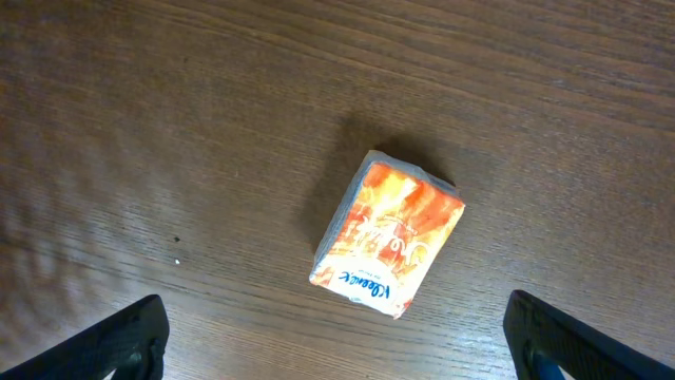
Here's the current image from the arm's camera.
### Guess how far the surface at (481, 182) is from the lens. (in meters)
0.181 m

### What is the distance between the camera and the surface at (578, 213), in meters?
0.180 m

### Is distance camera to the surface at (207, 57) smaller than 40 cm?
yes

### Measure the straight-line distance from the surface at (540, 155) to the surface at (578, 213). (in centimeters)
3.9 cm

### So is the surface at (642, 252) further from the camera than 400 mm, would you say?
no

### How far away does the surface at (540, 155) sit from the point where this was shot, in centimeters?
17.4 cm

